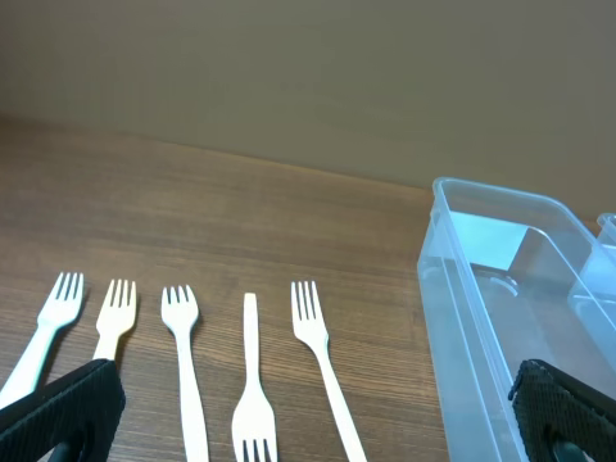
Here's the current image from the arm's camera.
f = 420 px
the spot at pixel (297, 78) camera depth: 56.5 cm
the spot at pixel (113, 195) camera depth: 48.0 cm
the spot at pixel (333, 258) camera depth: 43.6 cm
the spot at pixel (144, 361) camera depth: 29.5 cm
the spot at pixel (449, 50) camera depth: 52.4 cm
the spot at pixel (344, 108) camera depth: 57.9 cm
